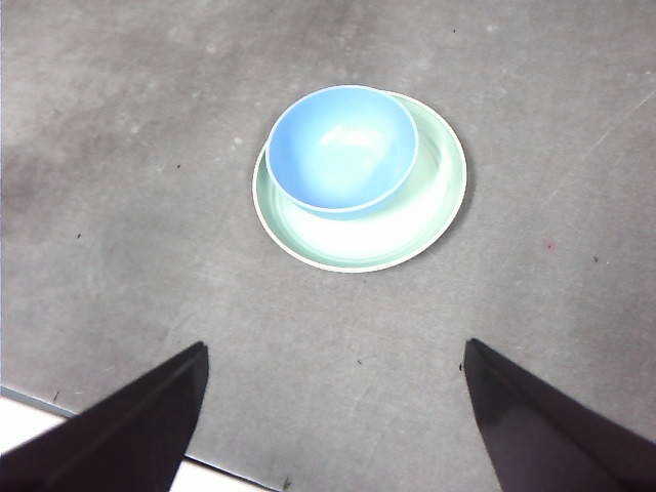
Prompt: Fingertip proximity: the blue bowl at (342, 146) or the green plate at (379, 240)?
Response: the green plate

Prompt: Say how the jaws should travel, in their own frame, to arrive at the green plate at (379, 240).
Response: 1.6 inches to the right / 3.0 inches down / 11.5 inches forward

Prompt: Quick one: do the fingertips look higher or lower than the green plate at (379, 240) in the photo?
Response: lower

